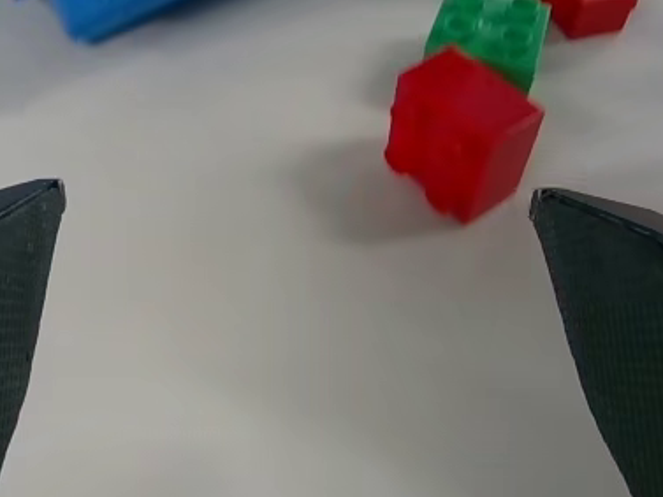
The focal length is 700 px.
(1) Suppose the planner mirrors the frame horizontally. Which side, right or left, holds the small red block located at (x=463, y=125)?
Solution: left
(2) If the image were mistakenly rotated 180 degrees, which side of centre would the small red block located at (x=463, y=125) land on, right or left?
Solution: left
